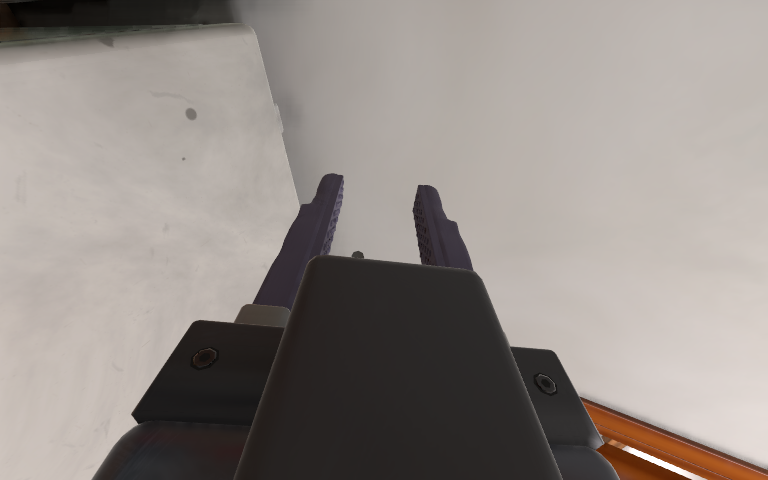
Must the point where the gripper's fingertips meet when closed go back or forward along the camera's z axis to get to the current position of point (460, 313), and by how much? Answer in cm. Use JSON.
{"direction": "back", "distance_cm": 12.3}

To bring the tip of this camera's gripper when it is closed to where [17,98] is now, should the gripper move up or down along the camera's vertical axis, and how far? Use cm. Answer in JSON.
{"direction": "up", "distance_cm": 7.5}

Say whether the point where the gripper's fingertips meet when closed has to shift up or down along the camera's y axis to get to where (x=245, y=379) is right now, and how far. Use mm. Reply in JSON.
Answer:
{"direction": "down", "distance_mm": 52}

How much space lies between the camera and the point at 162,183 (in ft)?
1.022

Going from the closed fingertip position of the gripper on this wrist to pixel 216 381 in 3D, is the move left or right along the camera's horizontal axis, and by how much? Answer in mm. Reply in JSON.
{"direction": "left", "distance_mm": 27}

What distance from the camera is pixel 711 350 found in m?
0.424

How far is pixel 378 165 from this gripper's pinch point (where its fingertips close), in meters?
0.340

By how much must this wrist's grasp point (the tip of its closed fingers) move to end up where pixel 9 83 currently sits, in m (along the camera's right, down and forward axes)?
(-0.261, -0.084, 0.040)

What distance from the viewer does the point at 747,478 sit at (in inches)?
20.46

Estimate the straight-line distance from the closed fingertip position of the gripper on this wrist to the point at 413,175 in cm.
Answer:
32.1

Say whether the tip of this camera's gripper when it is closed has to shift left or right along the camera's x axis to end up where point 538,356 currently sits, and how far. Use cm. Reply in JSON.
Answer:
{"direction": "right", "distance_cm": 3.7}

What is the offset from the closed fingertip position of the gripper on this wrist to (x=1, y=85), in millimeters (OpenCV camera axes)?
(-263, -81, 37)

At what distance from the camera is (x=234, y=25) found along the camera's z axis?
0.346 m

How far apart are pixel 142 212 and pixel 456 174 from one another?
390 mm

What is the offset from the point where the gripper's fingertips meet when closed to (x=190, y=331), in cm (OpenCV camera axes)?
(-3.7, 4.5, -10.7)

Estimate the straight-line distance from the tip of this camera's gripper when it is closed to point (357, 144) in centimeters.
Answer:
34.8

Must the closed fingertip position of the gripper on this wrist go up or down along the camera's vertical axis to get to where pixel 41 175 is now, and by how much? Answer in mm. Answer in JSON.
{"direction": "up", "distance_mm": 24}

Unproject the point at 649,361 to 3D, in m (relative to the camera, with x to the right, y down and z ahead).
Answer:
(0.437, 0.200, 0.482)

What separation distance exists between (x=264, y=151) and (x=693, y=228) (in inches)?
21.88

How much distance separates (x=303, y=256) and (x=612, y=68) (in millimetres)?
373
